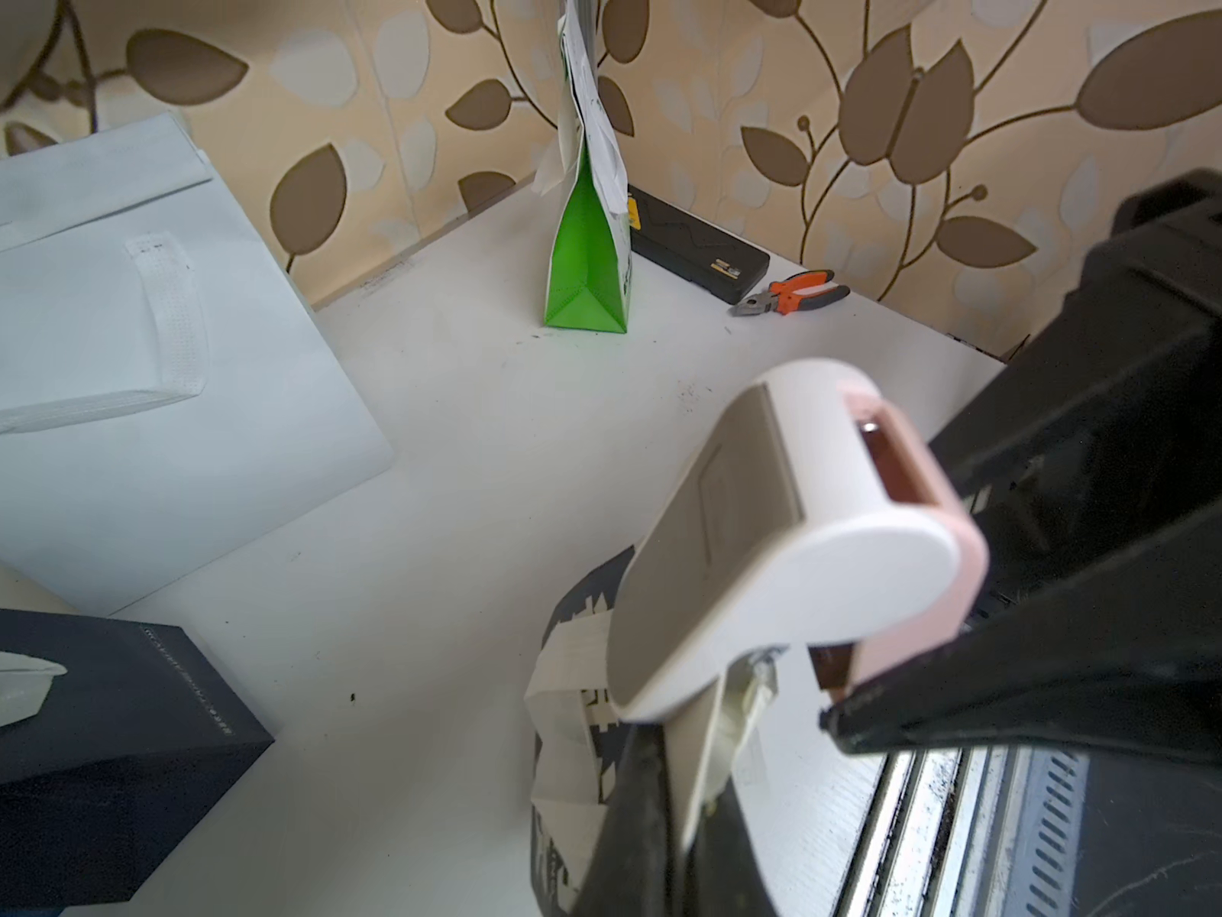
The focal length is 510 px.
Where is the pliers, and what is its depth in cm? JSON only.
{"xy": [796, 294], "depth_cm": 63.1}
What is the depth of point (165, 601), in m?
0.393
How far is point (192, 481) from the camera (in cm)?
38.0
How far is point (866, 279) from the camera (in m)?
0.736
